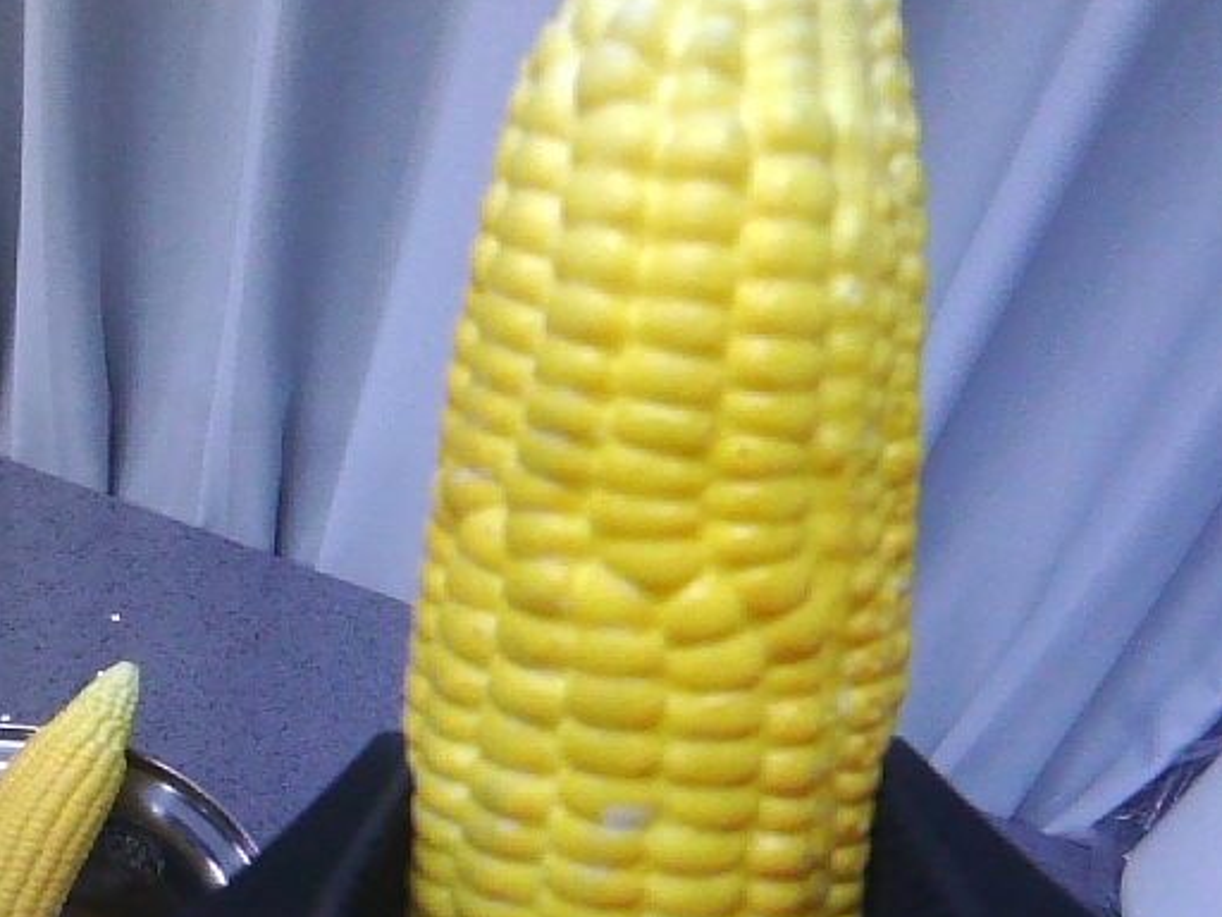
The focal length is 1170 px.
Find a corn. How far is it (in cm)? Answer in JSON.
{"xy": [662, 641], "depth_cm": 9.1}
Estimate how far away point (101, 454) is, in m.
0.792
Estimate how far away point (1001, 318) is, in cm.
64.8
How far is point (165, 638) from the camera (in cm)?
68.5
